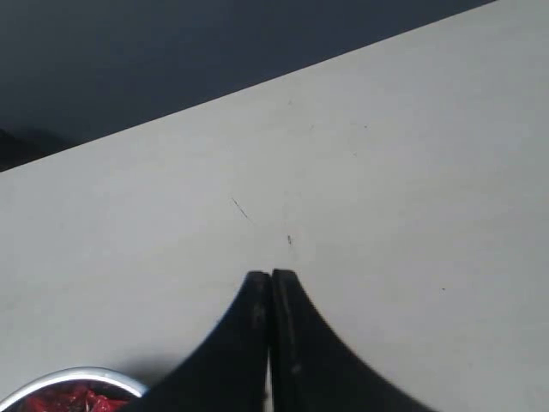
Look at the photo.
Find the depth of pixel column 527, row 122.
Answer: 0.312 m
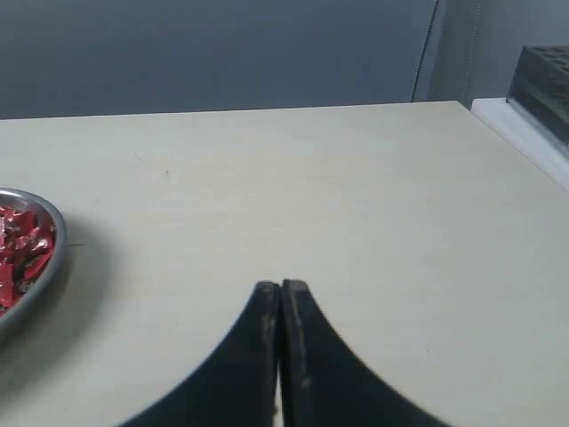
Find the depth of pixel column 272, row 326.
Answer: 0.090 m
